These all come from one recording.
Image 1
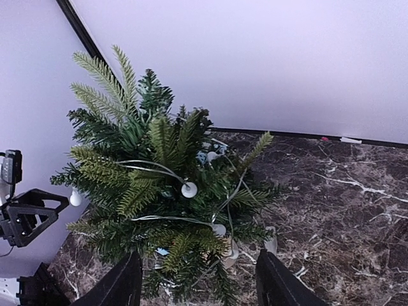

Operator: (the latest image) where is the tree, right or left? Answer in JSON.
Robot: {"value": "left"}
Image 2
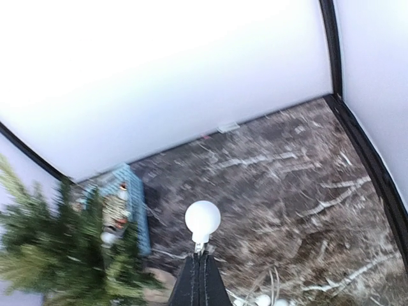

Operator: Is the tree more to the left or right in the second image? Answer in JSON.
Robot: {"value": "left"}
